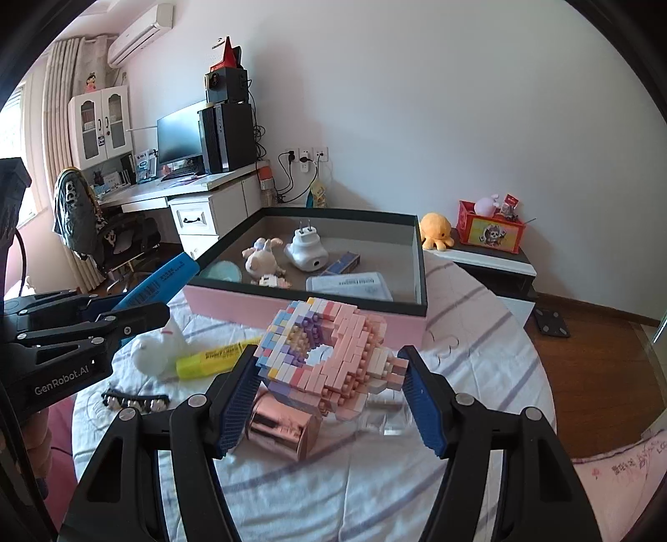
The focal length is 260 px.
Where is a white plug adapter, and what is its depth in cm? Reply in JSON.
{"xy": [302, 250], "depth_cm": 34.5}
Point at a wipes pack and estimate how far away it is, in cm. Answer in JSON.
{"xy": [350, 286], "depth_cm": 27.9}
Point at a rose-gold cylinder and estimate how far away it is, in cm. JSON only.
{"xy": [279, 430], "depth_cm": 14.7}
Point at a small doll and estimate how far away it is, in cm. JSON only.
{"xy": [263, 259], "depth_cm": 31.5}
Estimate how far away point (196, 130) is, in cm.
120.6
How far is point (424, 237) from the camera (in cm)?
109.8
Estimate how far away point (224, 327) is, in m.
0.282
